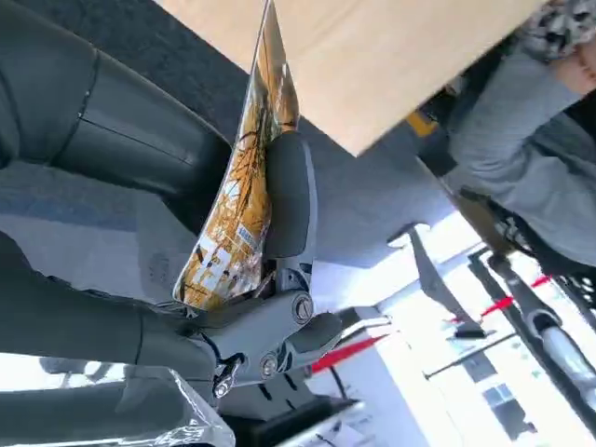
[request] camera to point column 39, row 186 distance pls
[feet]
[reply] 4.2 feet
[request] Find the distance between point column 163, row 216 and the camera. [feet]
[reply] 3.7 feet
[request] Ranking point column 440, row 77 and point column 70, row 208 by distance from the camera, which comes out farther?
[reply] point column 70, row 208
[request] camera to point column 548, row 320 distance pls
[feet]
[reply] 5.3 feet
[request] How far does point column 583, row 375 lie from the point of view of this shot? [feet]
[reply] 5.0 feet
